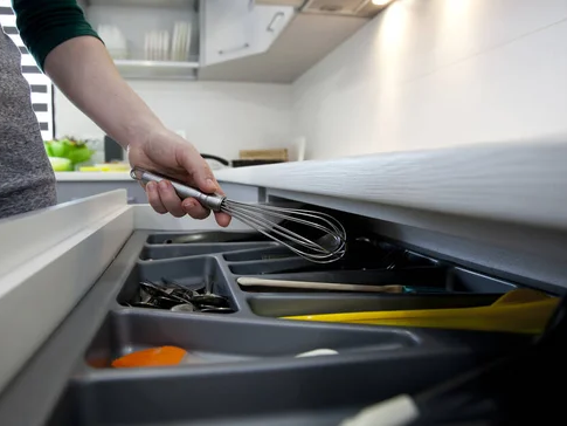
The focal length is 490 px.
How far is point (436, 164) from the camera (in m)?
0.256
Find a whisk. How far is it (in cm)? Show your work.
Position in the image: (268, 224)
Edge pixels: (130, 172), (345, 247)
Size in the image = √((345 - 130)² + (247 - 172)²) = 228 px
Real size ≈ 24.3 cm
Distance = focal length × real size / size in the image = 490 × 24.3 / 228 = 52.2 cm
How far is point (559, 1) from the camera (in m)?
0.566
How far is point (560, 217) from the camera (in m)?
0.207
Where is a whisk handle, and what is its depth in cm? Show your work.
Position in the image: (180, 189)
Edge pixels: (131, 171), (221, 205)
Size in the image = √((221 - 131)² + (205 - 171)²) = 96 px
Real size ≈ 10.1 cm
Distance = focal length × real size / size in the image = 490 × 10.1 / 96 = 51.6 cm
